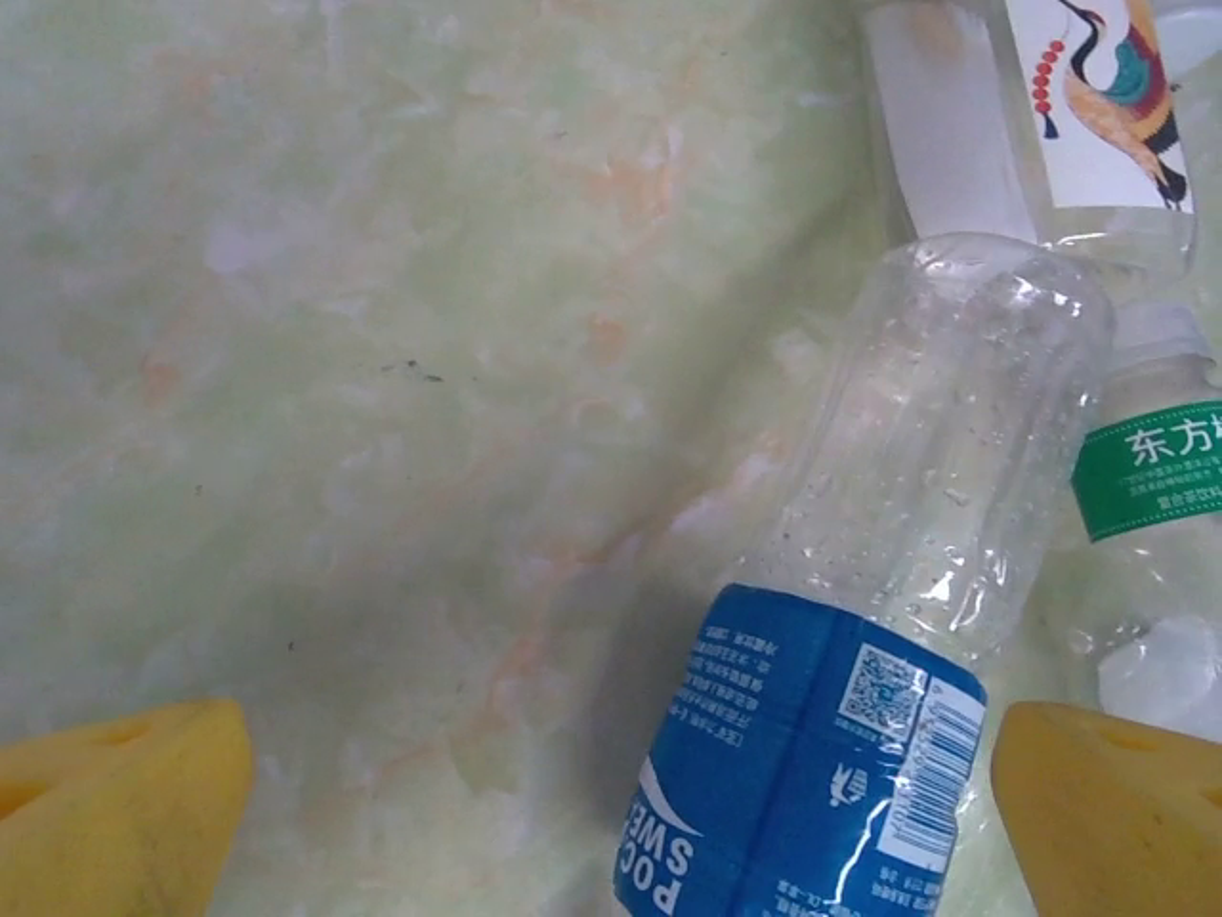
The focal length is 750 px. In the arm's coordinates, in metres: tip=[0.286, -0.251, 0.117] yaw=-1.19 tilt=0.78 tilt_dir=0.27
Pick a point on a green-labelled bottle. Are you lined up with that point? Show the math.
Green-labelled bottle: pixel (1146, 480)
Where the gripper would land if lowered straight down: (576, 675)
Offset right in the picture ≈ 0.139 m
Offset up in the picture ≈ 0.049 m
Picture right, in the arm's axes = (cos(yaw), sin(yaw)) = (cos(-1.19), sin(-1.19)) = (0.372, -0.928)
Picture up, in the arm's axes = (-sin(yaw), cos(yaw)) = (0.928, 0.372)
Move = offset right × picture right + offset up × picture up = 0.139 × (0.372, -0.928) + 0.049 × (0.928, 0.372) = (0.097, -0.111) m
Target = tip + move = (0.286, -0.251) + (0.097, -0.111) = (0.383, -0.362) m
Length of the move = √(0.097² + (-0.111)²) = 0.147 m
Lined up (within 0.02 m)? 0.147 ≥ 0.02, so no
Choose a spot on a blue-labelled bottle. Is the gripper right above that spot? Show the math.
Blue-labelled bottle: pixel (821, 767)
Where the gripper would land if lowered straight down: (576, 675)
Offset right in the picture ≈ 0.042 m
Offset up in the picture ≈ -0.014 m
Picture right, in the arm's axes = (cos(yaw), sin(yaw)) = (cos(-1.19), sin(-1.19)) = (0.372, -0.928)
Picture up, in the arm's axes = (-sin(yaw), cos(yaw)) = (0.928, 0.372)
Move = offset right × picture right + offset up × picture up = 0.042 × (0.372, -0.928) + (-0.014) × (0.928, 0.372) = (0.003, -0.044) m
Target = tip + move = (0.286, -0.251) + (0.003, -0.044) = (0.289, -0.295) m
Length of the move = √(0.003² + (-0.044)²) = 0.044 m
Lined up (within 0.02 m)? 0.044 ≥ 0.02, so no
